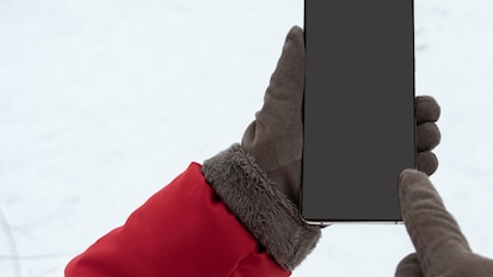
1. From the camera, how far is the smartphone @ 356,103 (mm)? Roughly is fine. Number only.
611
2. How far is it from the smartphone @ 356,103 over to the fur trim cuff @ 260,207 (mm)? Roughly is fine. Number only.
101
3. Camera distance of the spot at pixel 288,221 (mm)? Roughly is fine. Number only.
584
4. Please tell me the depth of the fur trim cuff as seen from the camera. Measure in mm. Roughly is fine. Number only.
573
